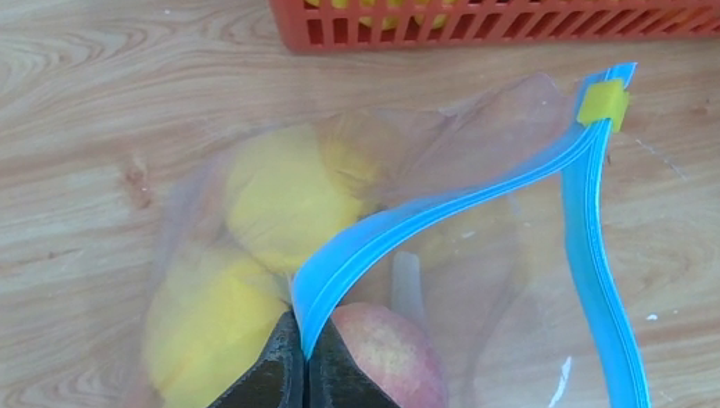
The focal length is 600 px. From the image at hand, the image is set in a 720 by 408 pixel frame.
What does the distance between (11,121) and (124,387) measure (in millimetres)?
184

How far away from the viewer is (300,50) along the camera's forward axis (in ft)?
1.255

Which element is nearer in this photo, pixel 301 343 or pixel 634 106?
pixel 301 343

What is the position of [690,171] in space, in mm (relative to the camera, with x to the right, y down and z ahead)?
(212, -20, 405)

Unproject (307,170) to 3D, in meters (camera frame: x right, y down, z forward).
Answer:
(-0.033, -0.020, 0.363)

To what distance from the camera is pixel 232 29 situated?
0.397 metres

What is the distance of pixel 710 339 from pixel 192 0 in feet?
1.296

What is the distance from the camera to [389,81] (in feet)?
1.309

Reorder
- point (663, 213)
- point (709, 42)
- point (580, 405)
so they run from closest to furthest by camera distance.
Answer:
point (580, 405), point (663, 213), point (709, 42)

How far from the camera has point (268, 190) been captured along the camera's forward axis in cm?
35.5

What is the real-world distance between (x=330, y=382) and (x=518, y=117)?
32.2cm

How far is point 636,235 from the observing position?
15.46 inches

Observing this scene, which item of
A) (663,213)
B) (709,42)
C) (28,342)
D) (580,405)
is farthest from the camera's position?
(709,42)

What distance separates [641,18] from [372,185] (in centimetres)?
19.0

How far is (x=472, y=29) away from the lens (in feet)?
1.219

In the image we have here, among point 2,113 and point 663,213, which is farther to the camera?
point 663,213

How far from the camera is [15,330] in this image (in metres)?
0.342

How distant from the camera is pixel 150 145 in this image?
37.5 cm

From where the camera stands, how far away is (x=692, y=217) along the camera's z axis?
0.399 m

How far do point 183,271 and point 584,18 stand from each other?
27.6cm

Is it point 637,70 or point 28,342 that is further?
point 637,70

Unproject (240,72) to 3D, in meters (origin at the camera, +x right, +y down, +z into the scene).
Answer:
(-0.078, -0.084, 0.391)

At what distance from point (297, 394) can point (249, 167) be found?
27.8cm
